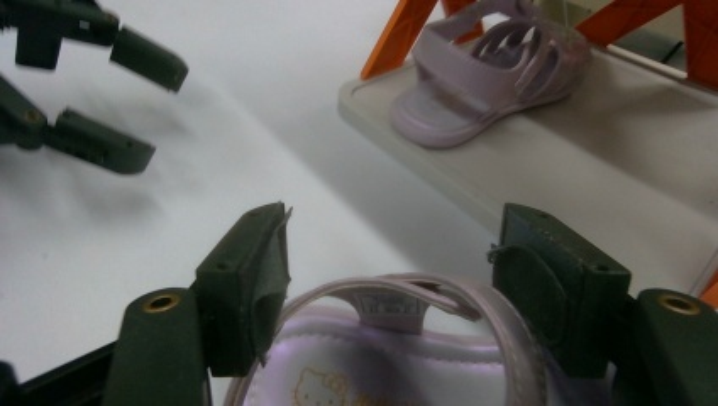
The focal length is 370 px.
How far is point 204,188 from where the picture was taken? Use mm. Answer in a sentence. From where the picture was taken, point 204,188 is about 212 millimetres away.
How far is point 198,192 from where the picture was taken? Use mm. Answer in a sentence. From where the picture was taken, point 198,192 is about 210 millimetres away.
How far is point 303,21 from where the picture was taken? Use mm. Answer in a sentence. From where the picture was taken, point 303,21 is about 370 millimetres away.
